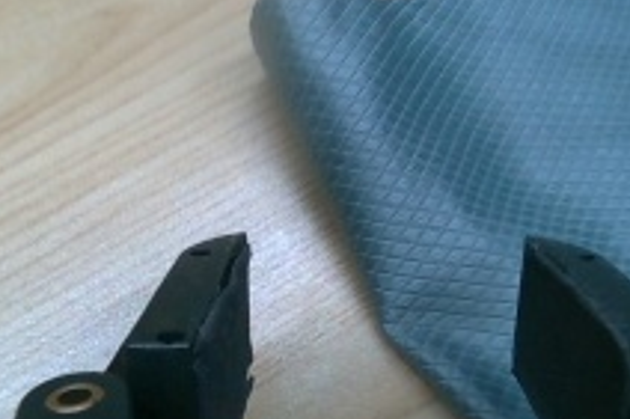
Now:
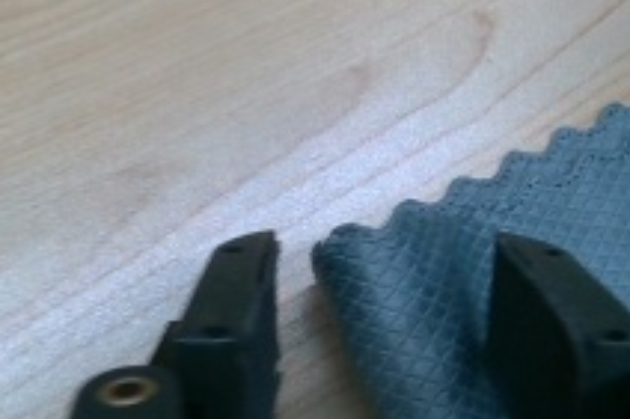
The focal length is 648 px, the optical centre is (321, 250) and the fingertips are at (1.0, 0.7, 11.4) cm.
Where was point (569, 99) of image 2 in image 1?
out of view
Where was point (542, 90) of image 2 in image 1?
out of view
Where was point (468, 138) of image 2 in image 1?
out of view
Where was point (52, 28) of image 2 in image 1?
out of view
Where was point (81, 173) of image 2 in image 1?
[64, 16]
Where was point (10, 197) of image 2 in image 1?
[8, 34]
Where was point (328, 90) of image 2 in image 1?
out of view
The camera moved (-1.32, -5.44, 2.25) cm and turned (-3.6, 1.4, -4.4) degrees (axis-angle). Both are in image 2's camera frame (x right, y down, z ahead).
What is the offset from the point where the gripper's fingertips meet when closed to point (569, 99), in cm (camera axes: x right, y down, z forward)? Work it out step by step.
Match in image 1: out of view, so can't triangulate
Estimated depth ~ 14.1 cm
Right of the camera = (x - centre x) * depth / focal length = (569 - 321) * 14.1 / 648 = 5.4 cm
Down from the camera = (y - centre y) * depth / focal length = (99 - 250) * 14.1 / 648 = -3.3 cm
Offset = (right, down, depth) - fingertips = (5.4, -3.3, 14.1) - (1.0, 0.7, 11.4) = (4.4, -4.0, 2.7) cm
If I closed now, would that point be between the fingertips? no
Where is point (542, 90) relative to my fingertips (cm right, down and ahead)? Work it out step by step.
Match in image 1: out of view, so can't triangulate
Estimated depth ~ 14.1 cm
Right of the camera = (x - centre x) * depth / focal length = (542 - 321) * 14.1 / 648 = 4.8 cm
Down from the camera = (y - centre y) * depth / focal length = (90 - 250) * 14.1 / 648 = -3.5 cm
Offset = (right, down, depth) - fingertips = (4.8, -3.5, 14.1) - (1.0, 0.7, 11.4) = (3.8, -4.2, 2.7) cm
If I closed now, would that point be between the fingertips? no
